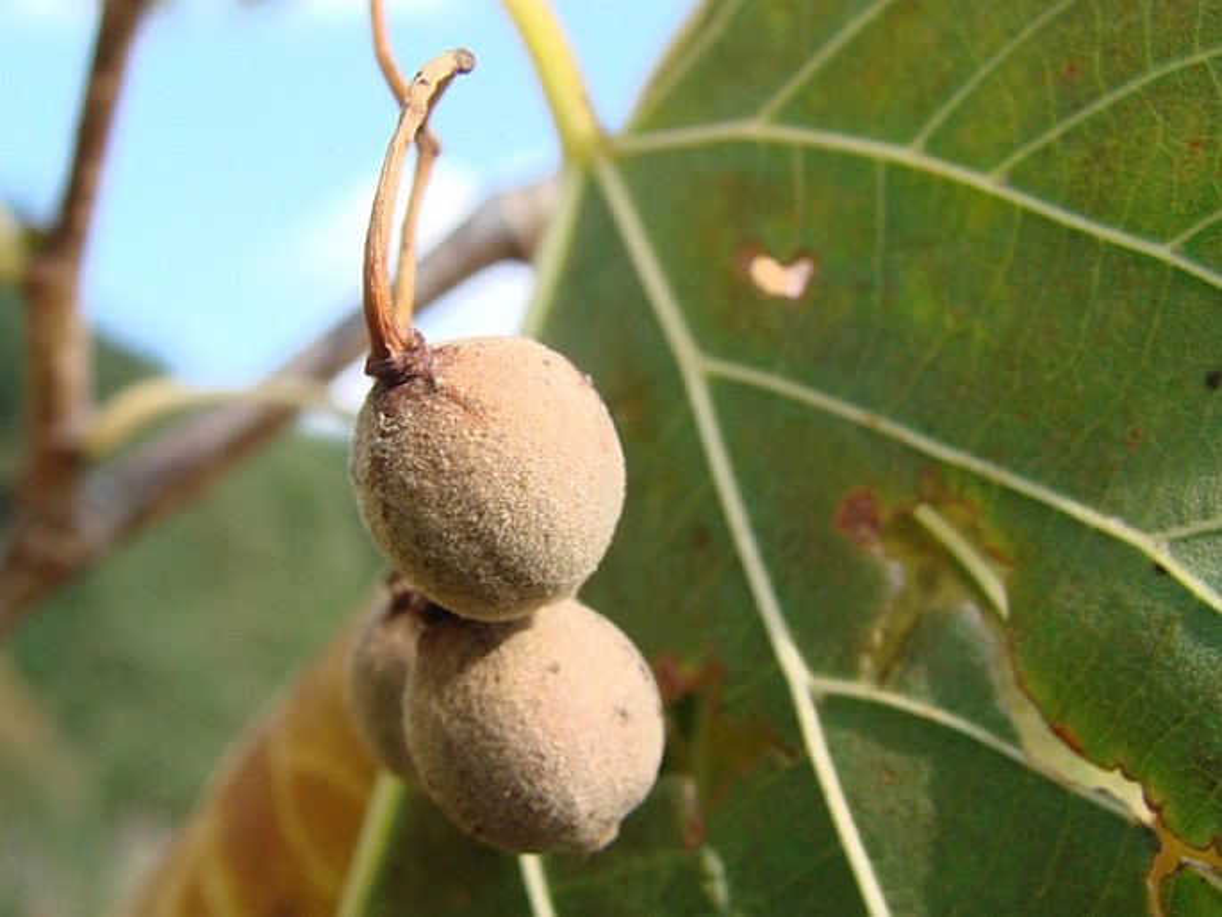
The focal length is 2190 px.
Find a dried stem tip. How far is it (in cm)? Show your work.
Position in the image: (384, 198)
Edges: (373, 373), (434, 59)
Apparent size = √((434 - 373)² + (373 - 59)²) = 320 px
Physical size ≈ 1.0 cm
Depth = focal length · physical size / apparent size = 2190 · 1.0 / 320 = 6.8 cm
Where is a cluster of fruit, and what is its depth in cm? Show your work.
Position in the image: (493, 577)
Edges: (418, 74), (546, 850)
Apparent size = √((546 - 418)² + (850 - 74)²) = 786 px
Physical size ≈ 2.6 cm
Depth = focal length · physical size / apparent size = 2190 · 2.6 / 786 = 7.2 cm
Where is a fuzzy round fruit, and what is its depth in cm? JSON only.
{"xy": [489, 477], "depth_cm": 7.1}
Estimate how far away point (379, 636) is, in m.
0.083
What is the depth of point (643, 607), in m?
0.093
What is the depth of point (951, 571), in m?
0.088
